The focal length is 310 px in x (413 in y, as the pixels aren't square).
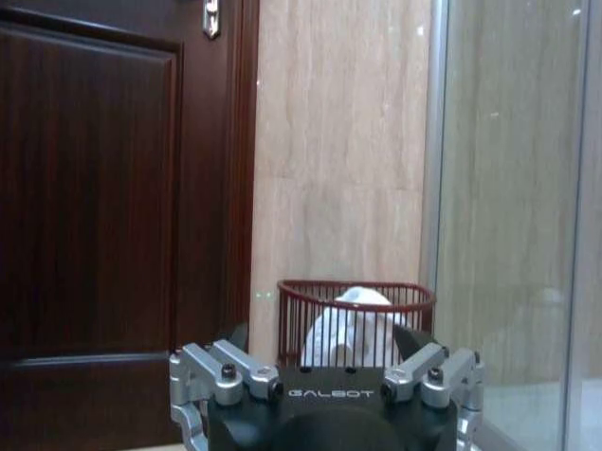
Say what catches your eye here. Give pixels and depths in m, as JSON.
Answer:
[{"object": "hamper", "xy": [356, 324], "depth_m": 0.609}]

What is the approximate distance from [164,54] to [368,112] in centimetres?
54.5

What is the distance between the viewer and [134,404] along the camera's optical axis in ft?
2.647

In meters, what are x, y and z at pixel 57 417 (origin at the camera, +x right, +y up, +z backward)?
(-0.607, -0.359, -0.768)

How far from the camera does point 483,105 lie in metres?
0.728

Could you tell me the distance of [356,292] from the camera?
674 mm

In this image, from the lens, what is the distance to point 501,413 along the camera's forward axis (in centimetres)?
64.5

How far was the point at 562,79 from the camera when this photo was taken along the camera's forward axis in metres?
0.555

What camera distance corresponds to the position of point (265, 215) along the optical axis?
77.7 cm

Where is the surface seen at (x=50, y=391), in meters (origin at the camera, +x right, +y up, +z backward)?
(-0.619, -0.309, -0.764)

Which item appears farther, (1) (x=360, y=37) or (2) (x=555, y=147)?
(1) (x=360, y=37)

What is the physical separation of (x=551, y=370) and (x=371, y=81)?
0.628 m

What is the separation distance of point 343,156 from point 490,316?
0.450 meters

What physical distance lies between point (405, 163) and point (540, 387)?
0.492 metres

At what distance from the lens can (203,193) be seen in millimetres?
830

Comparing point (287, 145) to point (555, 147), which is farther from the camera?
point (287, 145)

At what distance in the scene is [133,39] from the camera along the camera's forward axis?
783mm
